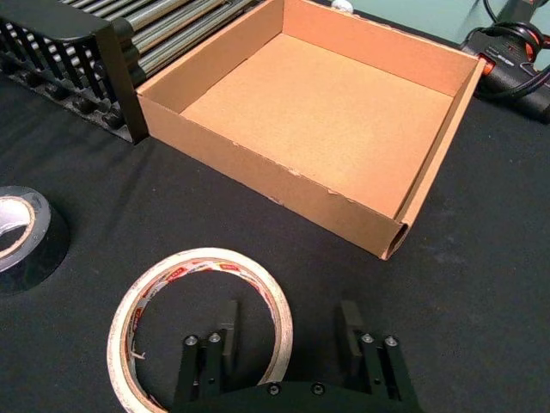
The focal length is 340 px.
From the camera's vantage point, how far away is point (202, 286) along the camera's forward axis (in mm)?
194

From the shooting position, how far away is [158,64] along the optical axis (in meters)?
0.245

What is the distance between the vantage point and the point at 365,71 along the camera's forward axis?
1.069ft

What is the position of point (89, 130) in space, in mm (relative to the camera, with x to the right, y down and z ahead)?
(-148, -64, 265)

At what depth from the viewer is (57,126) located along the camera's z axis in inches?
10.48

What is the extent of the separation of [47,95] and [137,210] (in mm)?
148

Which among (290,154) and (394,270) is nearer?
(394,270)

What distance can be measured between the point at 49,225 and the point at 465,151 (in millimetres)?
294

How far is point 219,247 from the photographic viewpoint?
0.209 metres

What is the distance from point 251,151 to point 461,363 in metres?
0.163

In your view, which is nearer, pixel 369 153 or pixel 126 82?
pixel 126 82

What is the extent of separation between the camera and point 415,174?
25.1 cm

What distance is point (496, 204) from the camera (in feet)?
0.782

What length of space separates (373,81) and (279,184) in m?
0.173

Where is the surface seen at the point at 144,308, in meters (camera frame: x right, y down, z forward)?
(-0.073, 0.053, 0.186)

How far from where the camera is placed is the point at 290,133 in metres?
0.270

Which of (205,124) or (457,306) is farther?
(205,124)
